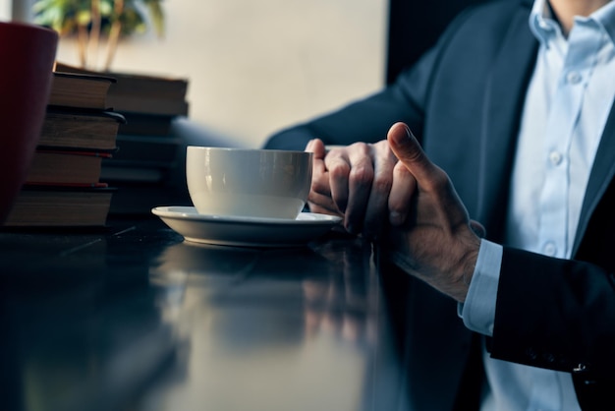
depth of the white shirt cuff located at column 482, row 290
[mm]
Answer: About 1120 mm from the camera.
Give me the depth of point column 192, row 220. [mm]
Answer: Around 838 mm.
The white saucer located at column 246, row 228 — depth (mm)?
Answer: Approximately 832 mm.
the white coffee cup located at column 248, row 181 further from lens than point column 373, row 185
True or false?
Answer: false
If you measured straight from the white shirt cuff located at column 482, row 290 to the white coffee cup located at column 248, row 181 with a ruler, what would you get (mm)?
Answer: Looks like 331 mm.
how far away is point column 557, row 3 from the camera in this shot
[mm]
Answer: Around 1514 mm.
If you measured straight from the white saucer located at column 246, row 228 to point column 373, row 185 with a ruler, what would you get (mm)?
Answer: Roughly 231 mm.
